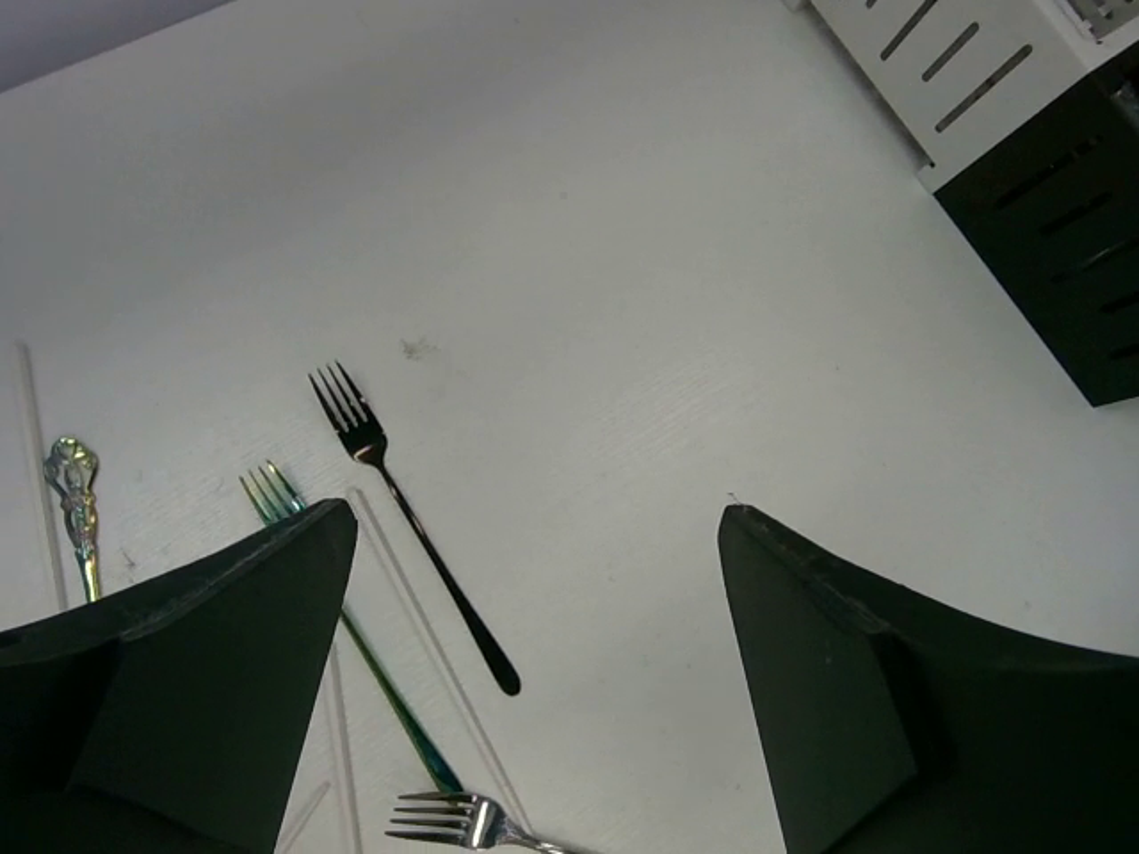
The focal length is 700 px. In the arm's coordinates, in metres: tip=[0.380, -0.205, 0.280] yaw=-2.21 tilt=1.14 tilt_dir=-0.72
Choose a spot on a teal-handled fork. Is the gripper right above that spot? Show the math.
Teal-handled fork: pixel (269, 493)
Where the gripper would land: (475, 576)
Gap right in the picture ≈ -0.116 m
Gap up in the picture ≈ 0.042 m
Picture right, in the arm's axes = (cos(yaw), sin(yaw)) = (cos(-2.21), sin(-2.21)) = (-0.597, -0.803)
Picture up, in the arm's axes = (-sin(yaw), cos(yaw)) = (0.803, -0.597)
Move = gap right × picture right + gap up × picture up = -0.116 × (-0.597, -0.803) + 0.042 × (0.803, -0.597) = (0.103, 0.068) m
New position = tip + move = (0.380, -0.205) + (0.103, 0.068) = (0.483, -0.137) m
Length of the move = √(0.103² + 0.068²) = 0.123 m
Lined up (within 0.02 m)? 0.123 ≥ 0.02, so no
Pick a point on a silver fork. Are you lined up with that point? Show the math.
Silver fork: pixel (445, 821)
Where the gripper would land: (475, 576)
Gap right in the picture ≈ -0.011 m
Gap up in the picture ≈ -0.129 m
Picture right, in the arm's axes = (cos(yaw), sin(yaw)) = (cos(-2.21), sin(-2.21)) = (-0.597, -0.803)
Picture up, in the arm's axes = (-sin(yaw), cos(yaw)) = (0.803, -0.597)
Move = gap right × picture right + gap up × picture up = -0.011 × (-0.597, -0.803) + (-0.129) × (0.803, -0.597) = (-0.097, 0.086) m
New position = tip + move = (0.380, -0.205) + (-0.097, 0.086) = (0.283, -0.119) m
Length of the move = √((-0.097)² + 0.086²) = 0.130 m
Lined up (within 0.02 m)? 0.130 ≥ 0.02, so no
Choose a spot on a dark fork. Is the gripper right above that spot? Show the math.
Dark fork: pixel (413, 532)
Where the gripper would land: (475, 576)
Gap right in the picture ≈ -0.036 m
Gap up in the picture ≈ 0.023 m
Picture right, in the arm's axes = (cos(yaw), sin(yaw)) = (cos(-2.21), sin(-2.21)) = (-0.597, -0.803)
Picture up, in the arm's axes = (-sin(yaw), cos(yaw)) = (0.803, -0.597)
Move = gap right × picture right + gap up × picture up = -0.036 × (-0.597, -0.803) + 0.023 × (0.803, -0.597) = (0.040, 0.015) m
New position = tip + move = (0.380, -0.205) + (0.040, 0.015) = (0.420, -0.190) m
Length of the move = √(0.040² + 0.015²) = 0.043 m
Lined up (within 0.02 m)? 0.043 ≥ 0.02, so no
